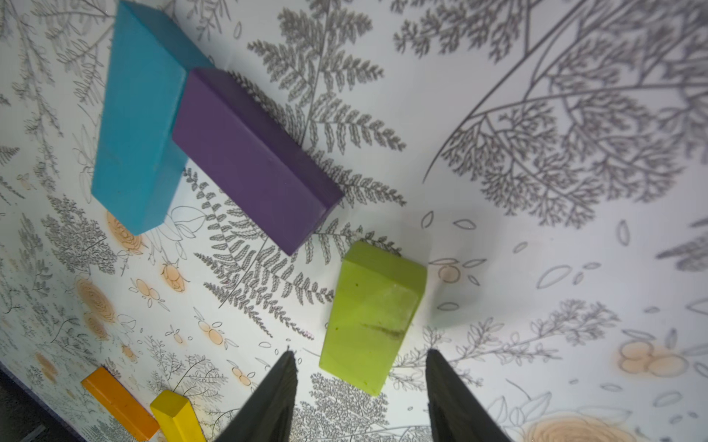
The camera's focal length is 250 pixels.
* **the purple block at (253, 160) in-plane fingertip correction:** 36 millimeters to the left, 68 millimeters up
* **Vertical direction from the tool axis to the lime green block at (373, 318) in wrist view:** Up
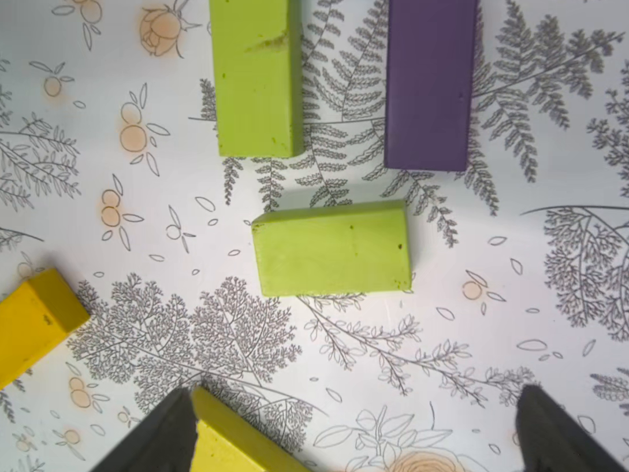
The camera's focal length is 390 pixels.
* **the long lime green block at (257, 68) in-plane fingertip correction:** 34 millimeters to the left, 61 millimeters up
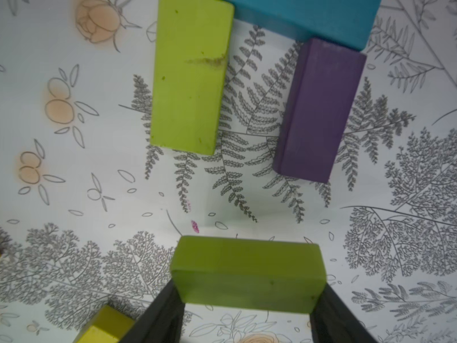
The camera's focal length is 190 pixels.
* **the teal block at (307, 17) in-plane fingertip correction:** 27 millimeters to the right, 107 millimeters up
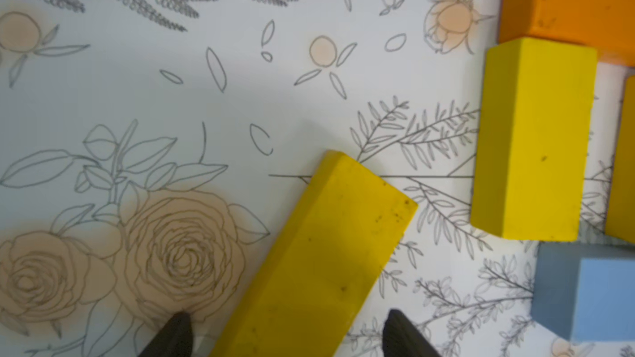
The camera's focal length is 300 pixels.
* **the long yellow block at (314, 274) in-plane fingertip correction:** 9 millimeters to the right, 19 millimeters up
